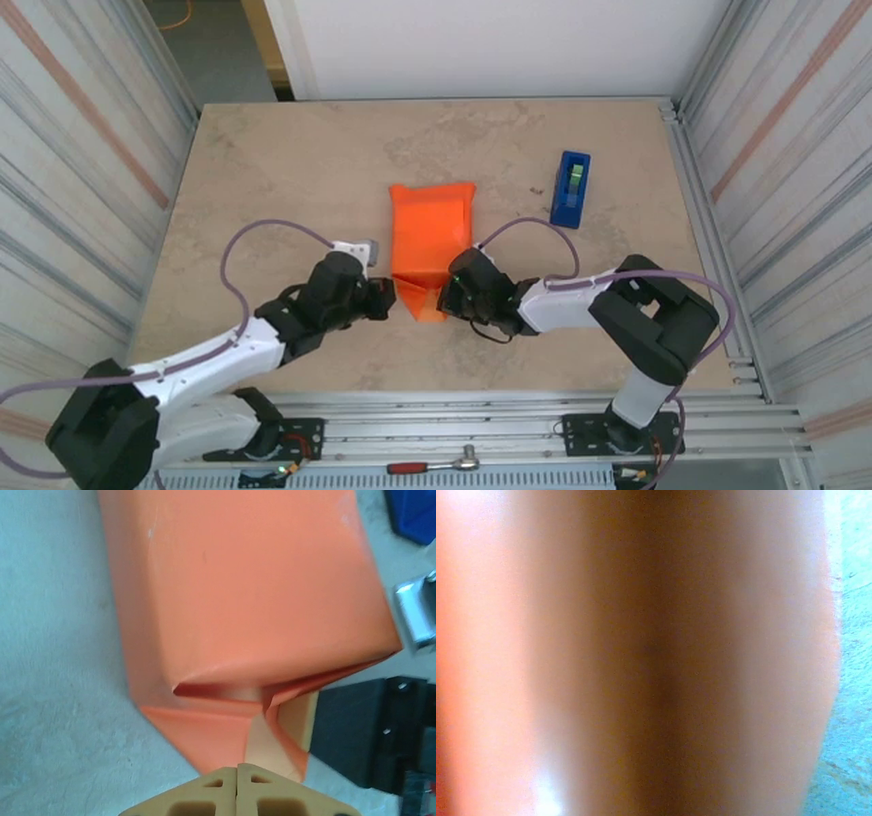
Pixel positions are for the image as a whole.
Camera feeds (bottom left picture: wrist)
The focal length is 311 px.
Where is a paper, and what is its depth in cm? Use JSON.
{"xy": [237, 582], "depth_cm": 13.4}
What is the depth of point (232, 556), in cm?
13.6
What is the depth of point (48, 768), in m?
0.146
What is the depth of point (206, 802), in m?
0.071
